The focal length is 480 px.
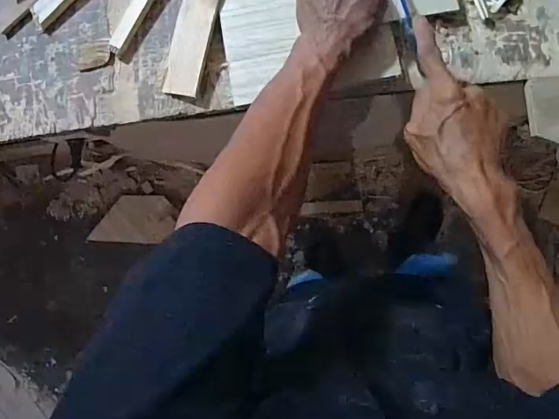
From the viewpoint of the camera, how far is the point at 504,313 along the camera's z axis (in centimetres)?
34.7

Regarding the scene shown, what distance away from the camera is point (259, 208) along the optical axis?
1.047 ft

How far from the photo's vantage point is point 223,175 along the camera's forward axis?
1.042ft

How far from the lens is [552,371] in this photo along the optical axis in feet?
1.049

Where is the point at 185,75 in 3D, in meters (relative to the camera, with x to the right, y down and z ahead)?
(-0.101, -0.139, 0.488)

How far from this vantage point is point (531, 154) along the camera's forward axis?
1.271 metres

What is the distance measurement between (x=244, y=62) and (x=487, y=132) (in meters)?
0.248

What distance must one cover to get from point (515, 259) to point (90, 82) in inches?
18.74

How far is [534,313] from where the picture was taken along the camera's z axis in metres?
0.332

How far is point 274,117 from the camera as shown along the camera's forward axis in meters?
0.347

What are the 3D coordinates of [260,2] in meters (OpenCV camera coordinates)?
(-0.024, -0.213, 0.465)

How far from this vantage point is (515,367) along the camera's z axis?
335 millimetres

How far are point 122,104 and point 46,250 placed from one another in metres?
1.149

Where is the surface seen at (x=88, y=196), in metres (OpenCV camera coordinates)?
(-0.584, -0.026, 1.393)

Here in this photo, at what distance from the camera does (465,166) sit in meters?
0.355
